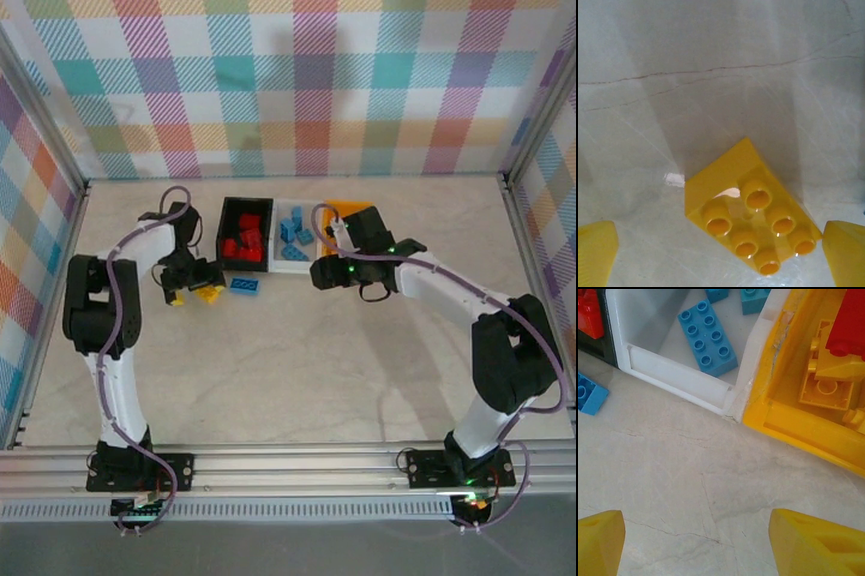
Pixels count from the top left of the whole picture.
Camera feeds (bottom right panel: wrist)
Query: Side offset from my fingertips to the yellow bin at (802,429) (mm)?
Result: 71 to the right
Query: Is the yellow bin at (802,429) higher or lower than the gripper's aim point in the wrist camera, and by what distance (mm)?
Result: 7 up
Query: How much more must the gripper move forward for its fingers to be level with the yellow bin at (802,429) (mm)? Number only.
Result: 72
